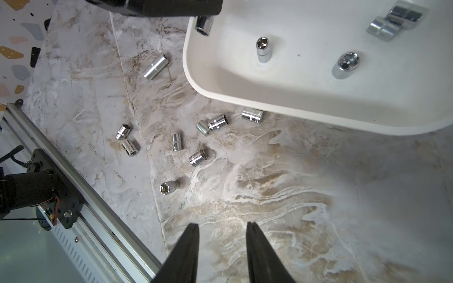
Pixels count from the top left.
How big is the gap between the gripper tips and the small socket at x=125, y=129? A rough figure will do.
Answer: 0.26 metres.
Robot self-check: advance 0.5 metres in gripper direction; still short of the chrome socket at x=159, y=63?
Answer: No.
Homework: in the wrist camera image, how far above or below the gripper axis is the chrome socket at x=159, y=63? A rough figure will do.
Answer: 0.08 metres up.
Which direction and how far sideways to align the fingertips with the chrome socket at x=159, y=63? A rough figure will do.
Answer: 0.11 metres to the left.
